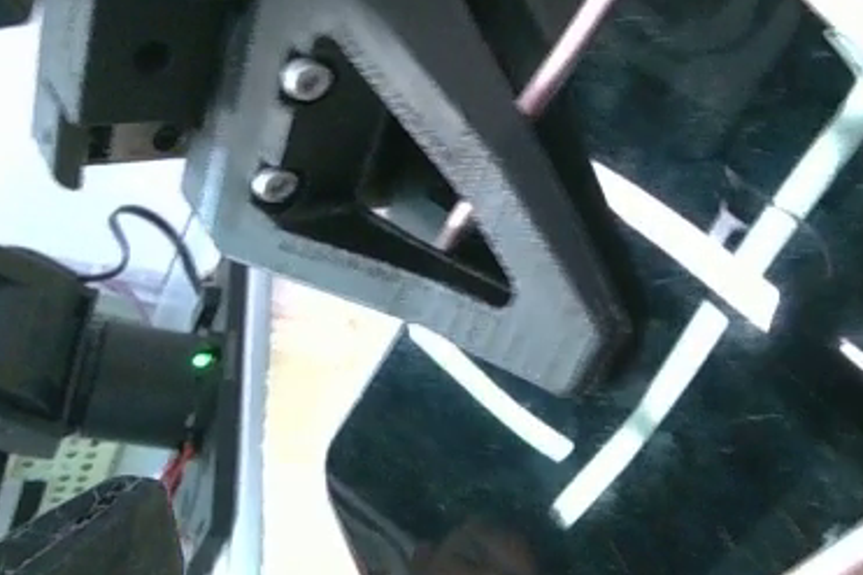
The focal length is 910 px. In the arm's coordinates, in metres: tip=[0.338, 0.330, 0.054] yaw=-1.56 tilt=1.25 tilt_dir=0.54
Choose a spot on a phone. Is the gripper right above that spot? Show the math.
Phone: pixel (564, 557)
Where the gripper would land: (771, 562)
Offset right in the picture ≈ -0.039 m
Offset up in the picture ≈ 0.005 m
Picture right, in the arm's axes = (cos(yaw), sin(yaw)) = (cos(-1.56), sin(-1.56)) = (0.011, -1.000)
Picture up, in the arm's axes = (-sin(yaw), cos(yaw)) = (1.000, 0.011)
Move = offset right × picture right + offset up × picture up = -0.039 × (0.011, -1.000) + 0.005 × (1.000, 0.011) = (0.005, 0.039) m
Goal = tip + move = (0.338, 0.330) + (0.005, 0.039) = (0.343, 0.369) m
Distance to move = √(0.005² + 0.039²) = 0.039 m
Lined up (within 0.02 m)? 0.039 ≥ 0.02, so no
